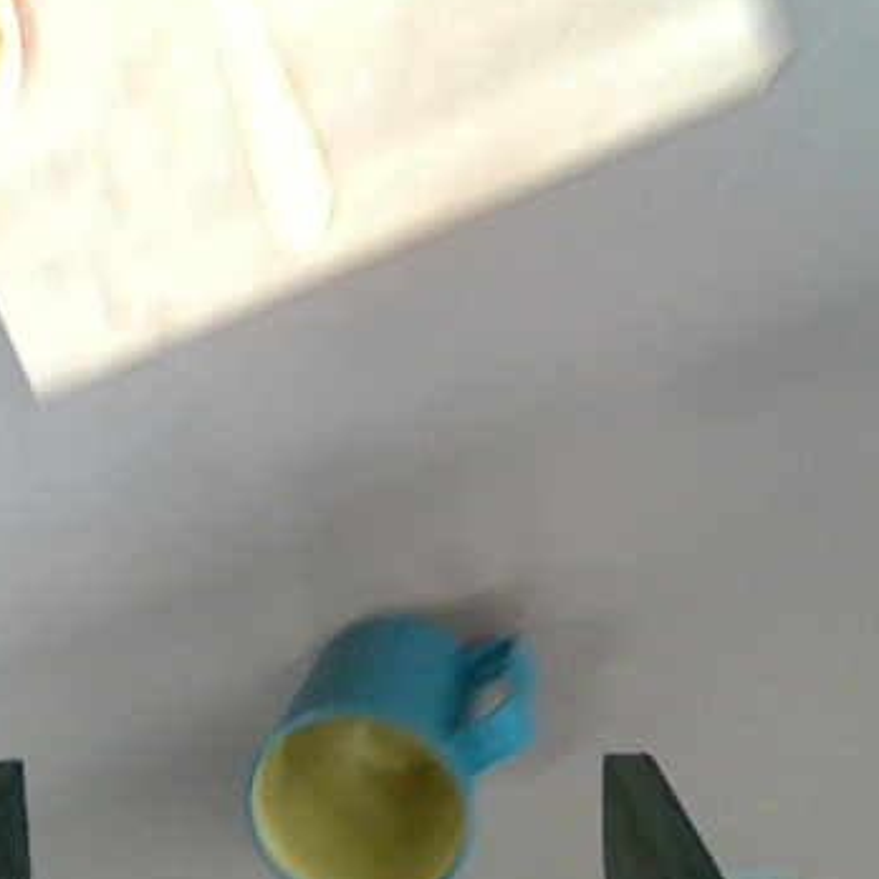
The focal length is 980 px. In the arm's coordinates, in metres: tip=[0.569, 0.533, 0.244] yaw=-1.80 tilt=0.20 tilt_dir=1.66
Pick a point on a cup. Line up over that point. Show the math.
Cup: pixel (364, 771)
Where the gripper would land: (465, 451)
Offset right in the image ~ -0.037 m
Offset up in the image ~ -0.130 m
Image right, in the arm's axes = (cos(yaw), sin(yaw)) = (cos(-1.80), sin(-1.80)) = (-0.227, -0.974)
Image up, in the arm's axes = (-sin(yaw), cos(yaw)) = (0.974, -0.227)
Move = offset right * image right + offset up * image up = -0.037 * (-0.227, -0.974) + (-0.130) * (0.974, -0.227) = (-0.118, 0.066) m
New position = tip + move = (0.569, 0.533) + (-0.118, 0.066) = (0.451, 0.599) m
Length of the move = sqrt((-0.118)**2 + 0.066**2) = 0.135 m
Lined up before the move (within 0.02 m)? 0.135 >= 0.02, so no
